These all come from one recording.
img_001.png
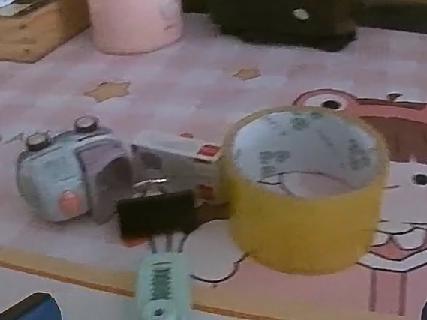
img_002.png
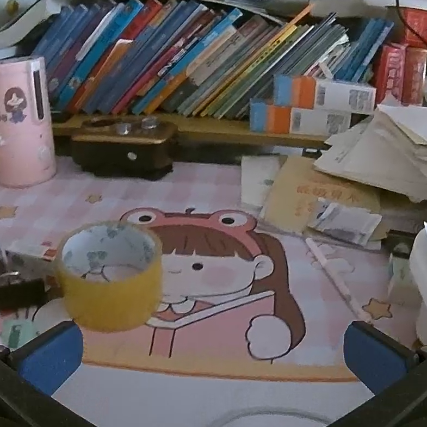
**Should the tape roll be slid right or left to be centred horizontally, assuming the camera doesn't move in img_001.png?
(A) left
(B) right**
(A)

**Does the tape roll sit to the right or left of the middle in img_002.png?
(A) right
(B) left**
(B)

